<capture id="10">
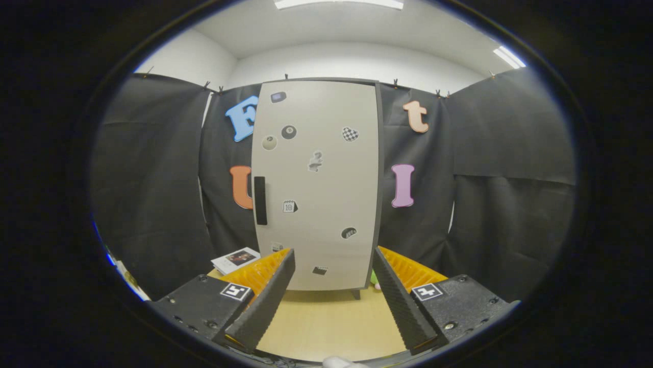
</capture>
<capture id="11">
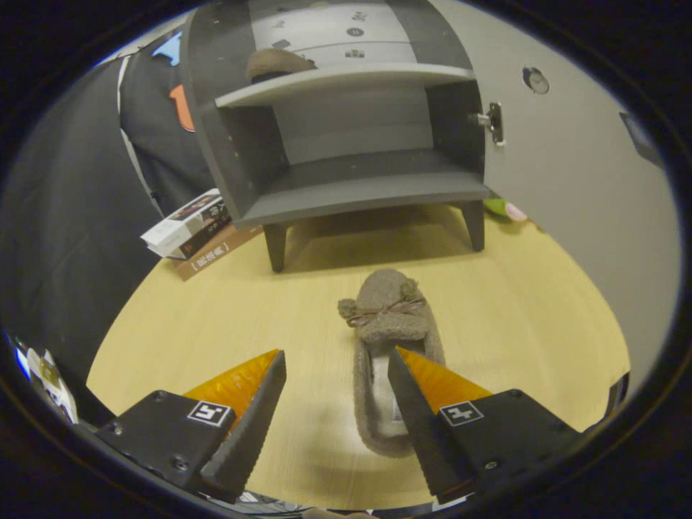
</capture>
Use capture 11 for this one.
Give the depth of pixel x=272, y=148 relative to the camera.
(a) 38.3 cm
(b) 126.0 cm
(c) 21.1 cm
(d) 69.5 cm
a
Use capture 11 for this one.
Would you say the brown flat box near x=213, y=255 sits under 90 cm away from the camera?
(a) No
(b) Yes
b
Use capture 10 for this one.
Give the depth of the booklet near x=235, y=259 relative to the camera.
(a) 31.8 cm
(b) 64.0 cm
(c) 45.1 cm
b
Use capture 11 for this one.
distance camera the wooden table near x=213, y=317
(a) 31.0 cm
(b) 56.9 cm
a
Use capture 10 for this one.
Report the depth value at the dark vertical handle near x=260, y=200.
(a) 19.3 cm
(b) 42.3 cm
b
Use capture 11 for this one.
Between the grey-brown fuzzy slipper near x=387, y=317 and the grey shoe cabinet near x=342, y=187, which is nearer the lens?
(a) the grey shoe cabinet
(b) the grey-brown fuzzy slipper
b
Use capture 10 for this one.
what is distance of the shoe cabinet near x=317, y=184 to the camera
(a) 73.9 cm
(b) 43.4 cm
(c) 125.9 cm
b
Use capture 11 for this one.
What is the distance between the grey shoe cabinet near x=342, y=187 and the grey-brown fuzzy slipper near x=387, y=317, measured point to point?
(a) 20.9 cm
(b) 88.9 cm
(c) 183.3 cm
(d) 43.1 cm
a
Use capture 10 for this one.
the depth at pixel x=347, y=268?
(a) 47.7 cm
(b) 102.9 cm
a
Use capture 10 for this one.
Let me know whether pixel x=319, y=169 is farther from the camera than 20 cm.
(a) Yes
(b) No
a
